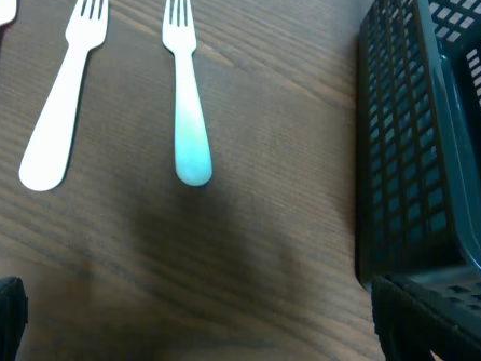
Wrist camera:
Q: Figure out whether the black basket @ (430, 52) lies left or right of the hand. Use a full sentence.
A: Aligning the TCP with the black basket requires a shift to the right.
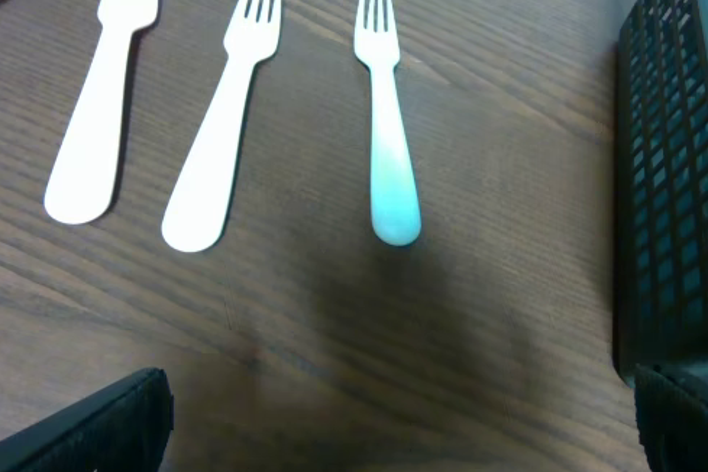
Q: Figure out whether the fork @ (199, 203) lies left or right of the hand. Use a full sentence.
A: Aligning the TCP with the fork @ (199, 203) requires a shift to the left.
